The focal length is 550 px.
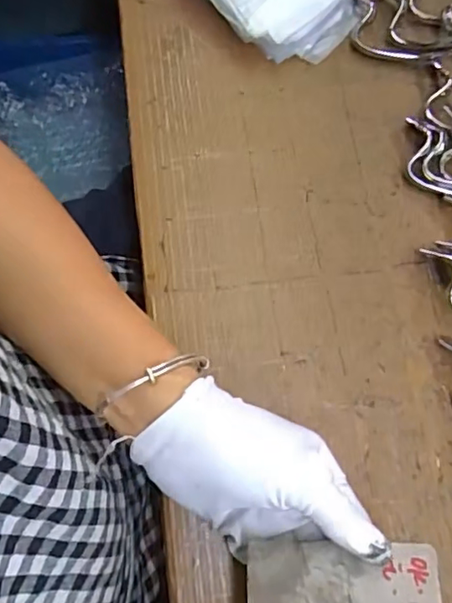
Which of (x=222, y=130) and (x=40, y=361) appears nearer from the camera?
(x=40, y=361)

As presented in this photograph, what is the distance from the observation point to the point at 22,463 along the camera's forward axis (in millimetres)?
238

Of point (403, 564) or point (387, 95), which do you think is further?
point (387, 95)

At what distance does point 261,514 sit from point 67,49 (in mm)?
829

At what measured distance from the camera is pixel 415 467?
35.3cm

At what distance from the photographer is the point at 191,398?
0.922 ft

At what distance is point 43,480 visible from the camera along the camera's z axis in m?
0.250

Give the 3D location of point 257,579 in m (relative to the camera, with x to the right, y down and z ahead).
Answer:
(0.017, 0.141, 0.292)

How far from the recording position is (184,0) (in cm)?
42.3

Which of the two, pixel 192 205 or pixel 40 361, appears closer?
pixel 40 361

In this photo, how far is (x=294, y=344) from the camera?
0.367m

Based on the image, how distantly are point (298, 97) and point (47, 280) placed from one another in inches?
9.13

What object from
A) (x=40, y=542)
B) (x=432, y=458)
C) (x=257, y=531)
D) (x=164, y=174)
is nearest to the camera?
(x=40, y=542)

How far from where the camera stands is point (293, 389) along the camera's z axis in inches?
14.18

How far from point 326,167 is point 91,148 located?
25.65 inches

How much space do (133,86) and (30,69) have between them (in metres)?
0.606

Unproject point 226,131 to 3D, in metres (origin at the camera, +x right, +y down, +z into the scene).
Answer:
(0.001, -0.126, 0.396)

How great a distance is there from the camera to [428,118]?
1.337 ft

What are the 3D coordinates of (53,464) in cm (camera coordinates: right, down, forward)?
(-7.5, 7.0, 25.3)

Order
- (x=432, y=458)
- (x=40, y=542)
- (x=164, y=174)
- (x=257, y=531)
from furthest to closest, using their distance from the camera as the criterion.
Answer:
(x=164, y=174) → (x=432, y=458) → (x=257, y=531) → (x=40, y=542)

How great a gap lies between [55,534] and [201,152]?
255 mm

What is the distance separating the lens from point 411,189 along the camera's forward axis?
0.398 meters

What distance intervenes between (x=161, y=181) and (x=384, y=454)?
238 millimetres
